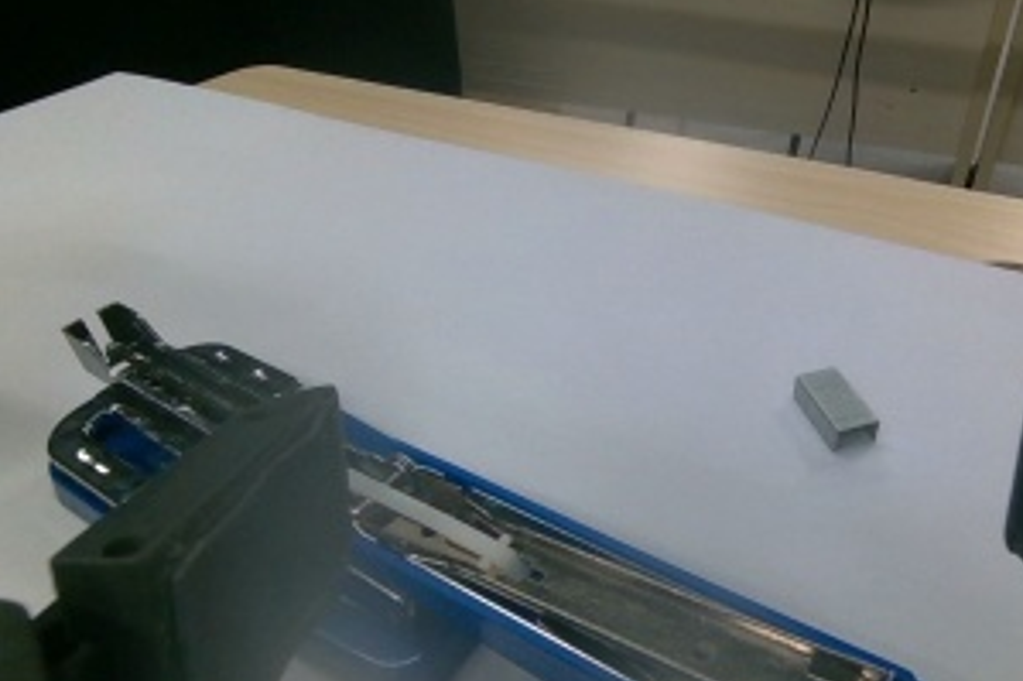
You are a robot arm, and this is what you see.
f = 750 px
Q1. If I drag the open channel located at column 641, row 617 straight away from the staple block located at column 836, row 408, which way does it move in the image, left or right? Answer in JSON.
A1. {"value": "left"}

Q2. If the staple block located at column 836, row 408 is dragged toward the open channel located at column 641, row 617, which side of the staple block located at column 836, row 408 leads, left or right? Answer in JSON.
A2. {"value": "left"}

